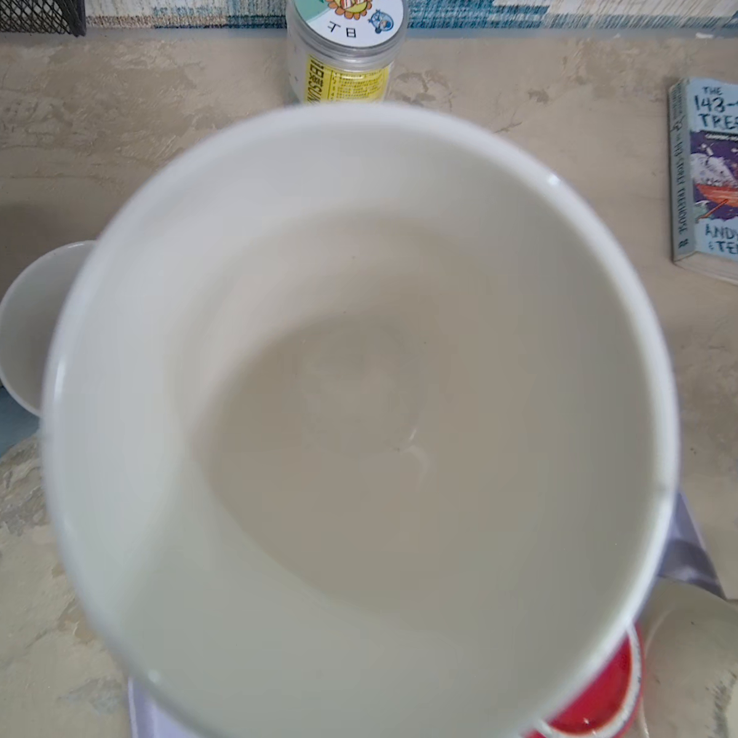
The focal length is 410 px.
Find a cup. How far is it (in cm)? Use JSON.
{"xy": [34, 298], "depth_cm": 20.9}
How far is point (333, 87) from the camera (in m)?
0.299
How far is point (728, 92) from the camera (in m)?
0.411
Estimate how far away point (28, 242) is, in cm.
29.3
